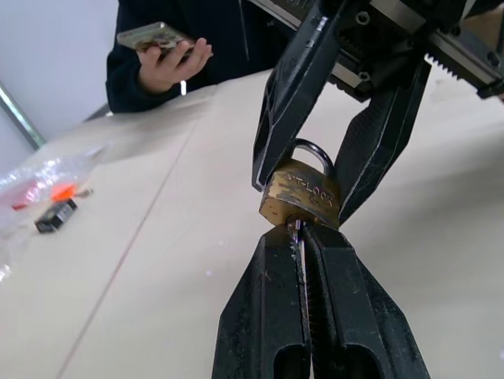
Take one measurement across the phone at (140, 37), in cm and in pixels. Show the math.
Physical size ≈ 9.3 cm
Edge pixels: (116, 39), (184, 34)
Apparent size = √((184 − 116)² + (39 − 34)²) = 68 px
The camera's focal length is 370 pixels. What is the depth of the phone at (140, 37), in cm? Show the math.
Distance = focal length × physical size / apparent size = 370 × 9.3 / 68 = 50.6 cm
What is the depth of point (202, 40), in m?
0.550
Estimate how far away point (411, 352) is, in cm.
6.1
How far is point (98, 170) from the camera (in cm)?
54.6
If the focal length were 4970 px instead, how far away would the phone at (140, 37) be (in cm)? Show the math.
Distance = focal length × physical size / apparent size = 4970 × 9.3 / 68 = 679.7 cm
